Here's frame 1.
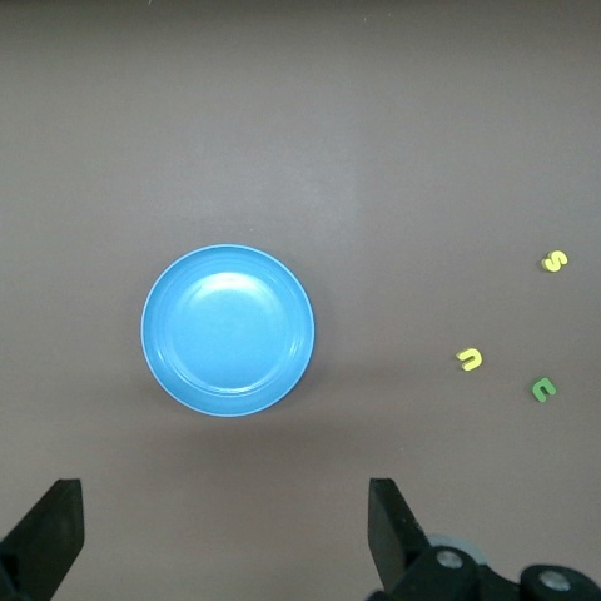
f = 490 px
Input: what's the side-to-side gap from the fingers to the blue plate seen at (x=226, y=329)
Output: Something like 27 mm left.
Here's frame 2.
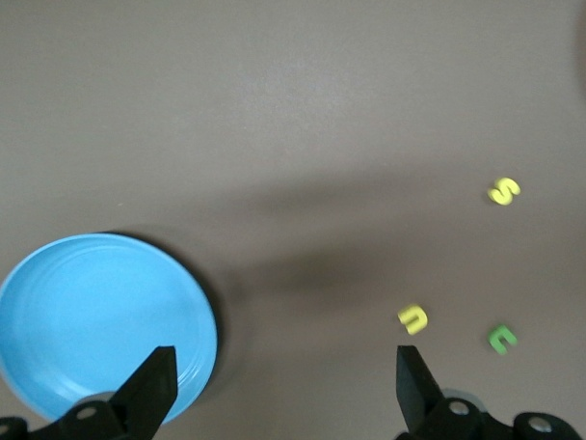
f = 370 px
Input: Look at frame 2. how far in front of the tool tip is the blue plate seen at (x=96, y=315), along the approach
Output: About 183 mm.
